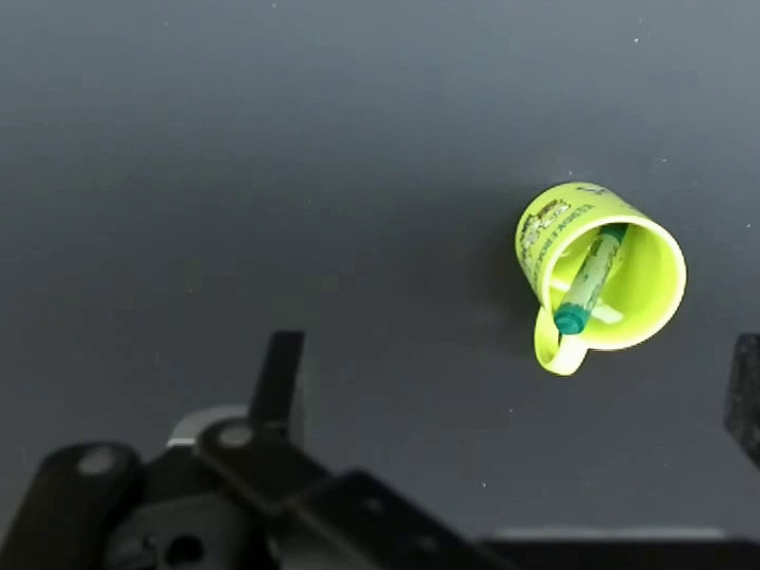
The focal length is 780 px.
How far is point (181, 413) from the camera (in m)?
0.600
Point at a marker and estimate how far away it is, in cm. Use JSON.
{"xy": [583, 305], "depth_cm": 46.7}
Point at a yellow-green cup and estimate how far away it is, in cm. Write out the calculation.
Position in the image: (573, 209)
Endpoints: (586, 184), (618, 348)
Size in pixels = sqrt((618 - 586)^2 + (348 - 184)^2) = 167 px
Real size: about 11.0 cm
Depth = focal length * real size / size in pixels = 780 * 11.0 / 167 = 51.4 cm
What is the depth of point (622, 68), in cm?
52.5
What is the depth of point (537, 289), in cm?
49.3
